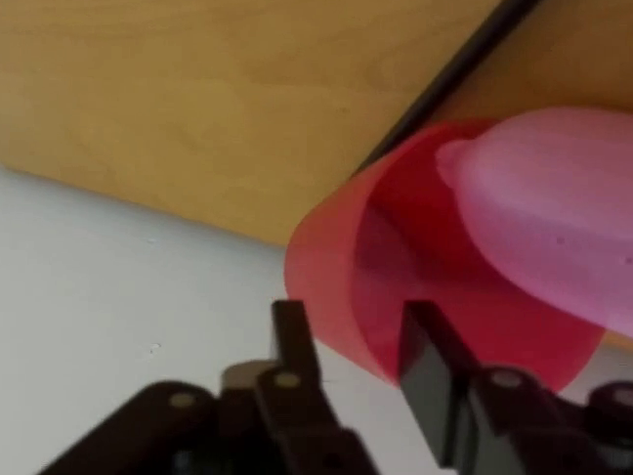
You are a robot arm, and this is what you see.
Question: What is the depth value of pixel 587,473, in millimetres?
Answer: about 98mm

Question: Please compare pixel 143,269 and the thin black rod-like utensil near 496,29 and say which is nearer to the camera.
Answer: the thin black rod-like utensil near 496,29

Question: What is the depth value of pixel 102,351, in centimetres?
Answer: about 38.7cm

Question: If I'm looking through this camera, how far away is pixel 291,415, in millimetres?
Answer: about 113mm

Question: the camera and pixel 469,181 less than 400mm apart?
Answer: yep

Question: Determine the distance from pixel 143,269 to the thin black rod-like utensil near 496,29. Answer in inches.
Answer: about 11.2in

